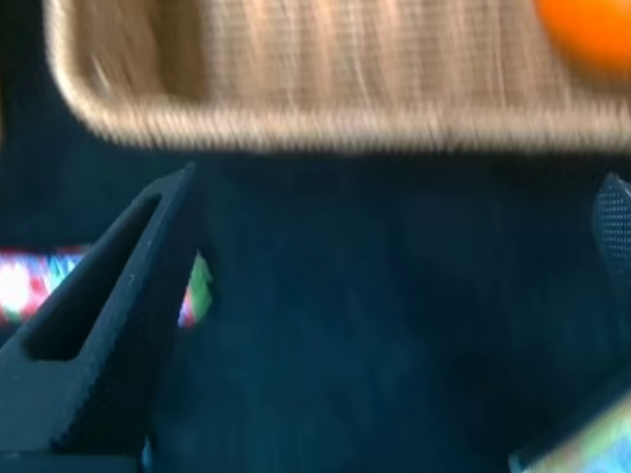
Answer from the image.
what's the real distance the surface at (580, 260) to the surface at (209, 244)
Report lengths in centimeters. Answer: 16.7 cm
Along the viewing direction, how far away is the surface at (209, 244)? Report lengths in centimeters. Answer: That's 26.0 cm.
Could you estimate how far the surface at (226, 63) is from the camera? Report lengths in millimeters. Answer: Looks like 246 mm.
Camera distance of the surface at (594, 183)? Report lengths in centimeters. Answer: Roughly 22.6 cm.
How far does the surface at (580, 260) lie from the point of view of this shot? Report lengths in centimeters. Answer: 23.2 cm or so.
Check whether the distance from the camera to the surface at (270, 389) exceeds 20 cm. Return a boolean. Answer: True
